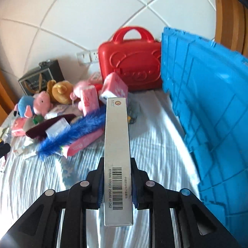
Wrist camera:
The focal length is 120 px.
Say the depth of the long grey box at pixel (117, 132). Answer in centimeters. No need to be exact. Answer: 12
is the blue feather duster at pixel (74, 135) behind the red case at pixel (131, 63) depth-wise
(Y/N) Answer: N
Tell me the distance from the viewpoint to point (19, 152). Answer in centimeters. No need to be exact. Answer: 36
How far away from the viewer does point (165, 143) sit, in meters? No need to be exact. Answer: 0.31
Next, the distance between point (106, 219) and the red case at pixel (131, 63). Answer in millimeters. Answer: 447
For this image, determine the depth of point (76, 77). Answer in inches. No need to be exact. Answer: 25
